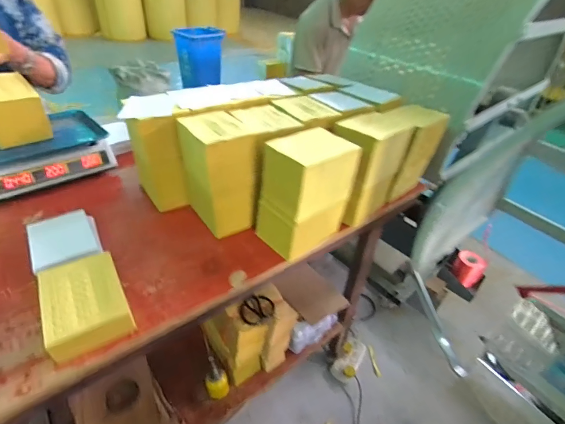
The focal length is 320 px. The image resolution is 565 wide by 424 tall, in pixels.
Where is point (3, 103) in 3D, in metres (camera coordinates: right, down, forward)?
(-0.652, -0.253, 0.745)

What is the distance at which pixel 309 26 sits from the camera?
4.414 feet

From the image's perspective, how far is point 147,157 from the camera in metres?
0.728

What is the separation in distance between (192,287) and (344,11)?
1.328m

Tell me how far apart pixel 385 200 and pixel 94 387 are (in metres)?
0.887

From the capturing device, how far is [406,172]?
2.735ft

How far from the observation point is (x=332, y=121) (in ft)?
2.397

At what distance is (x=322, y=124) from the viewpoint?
0.740m

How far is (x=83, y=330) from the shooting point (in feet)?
1.588

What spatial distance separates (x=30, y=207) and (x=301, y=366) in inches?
43.61

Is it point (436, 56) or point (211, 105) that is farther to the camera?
point (436, 56)

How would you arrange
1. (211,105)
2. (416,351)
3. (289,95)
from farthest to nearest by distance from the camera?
(416,351) → (289,95) → (211,105)

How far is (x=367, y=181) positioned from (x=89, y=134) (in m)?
0.756

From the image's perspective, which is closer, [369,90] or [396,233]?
[369,90]

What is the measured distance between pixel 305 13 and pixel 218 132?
998 mm

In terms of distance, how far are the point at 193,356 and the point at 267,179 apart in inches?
27.38

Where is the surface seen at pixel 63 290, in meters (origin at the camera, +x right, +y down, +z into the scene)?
(-0.362, 0.130, 0.526)

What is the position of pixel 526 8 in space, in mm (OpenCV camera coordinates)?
(640, -535, 836)

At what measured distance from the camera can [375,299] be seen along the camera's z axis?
1.683 metres

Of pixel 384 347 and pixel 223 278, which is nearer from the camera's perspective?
pixel 223 278

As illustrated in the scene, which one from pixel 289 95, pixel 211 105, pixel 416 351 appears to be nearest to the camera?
pixel 211 105

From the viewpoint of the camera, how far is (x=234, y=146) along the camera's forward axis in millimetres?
652

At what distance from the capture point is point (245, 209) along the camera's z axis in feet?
2.414
